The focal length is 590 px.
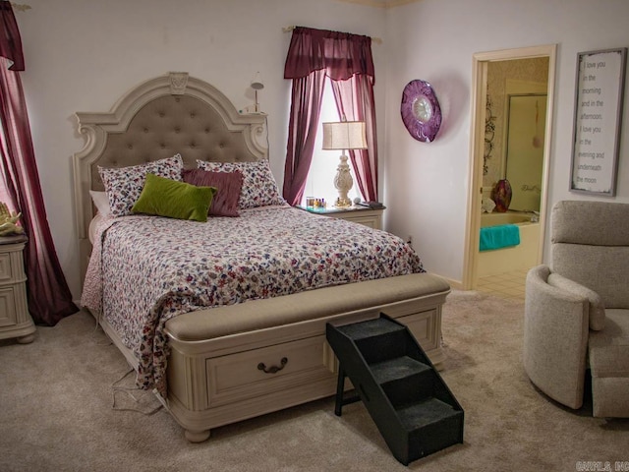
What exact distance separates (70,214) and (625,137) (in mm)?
3855

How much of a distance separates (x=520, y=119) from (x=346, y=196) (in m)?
2.67

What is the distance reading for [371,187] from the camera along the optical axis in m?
5.50

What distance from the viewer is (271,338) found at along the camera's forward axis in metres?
2.72

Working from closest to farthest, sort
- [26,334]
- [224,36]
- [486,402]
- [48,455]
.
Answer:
[48,455] < [486,402] < [26,334] < [224,36]

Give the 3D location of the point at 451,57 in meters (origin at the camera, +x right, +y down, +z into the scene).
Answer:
(1.14, -1.48, 4.90)

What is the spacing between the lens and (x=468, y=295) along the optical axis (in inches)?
190

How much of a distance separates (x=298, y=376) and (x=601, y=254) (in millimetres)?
1801

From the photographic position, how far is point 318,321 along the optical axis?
2.84m

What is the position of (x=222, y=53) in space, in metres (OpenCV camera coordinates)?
(-0.74, -1.46, 4.71)

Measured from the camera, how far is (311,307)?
282 centimetres

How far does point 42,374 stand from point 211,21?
2.89 m

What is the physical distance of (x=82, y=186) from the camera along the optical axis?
426 centimetres

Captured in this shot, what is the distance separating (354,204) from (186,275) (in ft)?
9.21

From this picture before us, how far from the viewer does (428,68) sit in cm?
514

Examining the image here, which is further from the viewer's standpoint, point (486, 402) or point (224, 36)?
point (224, 36)

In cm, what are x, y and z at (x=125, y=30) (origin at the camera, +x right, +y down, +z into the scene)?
(-139, -150, 432)

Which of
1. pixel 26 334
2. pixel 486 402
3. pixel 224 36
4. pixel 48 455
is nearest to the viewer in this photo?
pixel 48 455

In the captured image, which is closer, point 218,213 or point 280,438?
point 280,438

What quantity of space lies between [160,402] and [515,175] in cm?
518

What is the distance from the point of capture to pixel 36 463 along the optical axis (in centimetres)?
243

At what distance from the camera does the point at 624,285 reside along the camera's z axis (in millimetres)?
3160

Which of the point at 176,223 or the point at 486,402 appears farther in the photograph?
the point at 176,223
